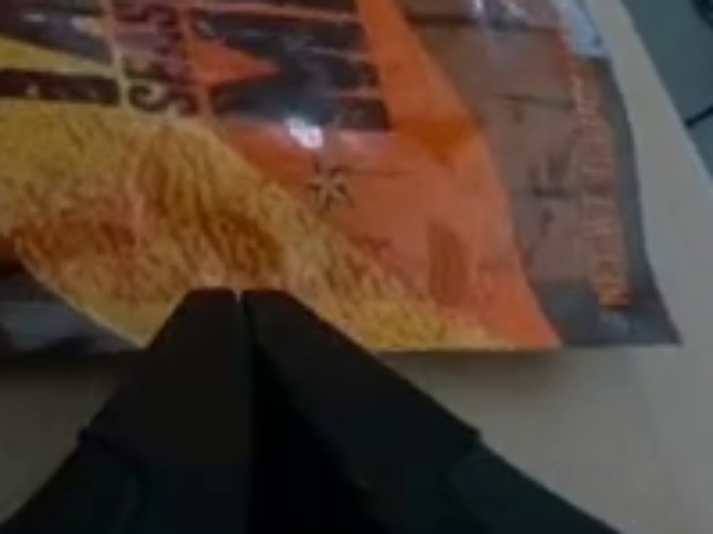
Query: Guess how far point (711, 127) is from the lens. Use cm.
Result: 185.1 cm
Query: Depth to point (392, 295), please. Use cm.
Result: 12.8 cm
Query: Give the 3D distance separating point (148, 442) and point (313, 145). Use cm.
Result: 6.0 cm
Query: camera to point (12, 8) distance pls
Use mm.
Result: 114 mm
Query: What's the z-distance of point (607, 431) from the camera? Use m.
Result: 0.147 m
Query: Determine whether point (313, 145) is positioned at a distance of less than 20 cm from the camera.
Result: Yes
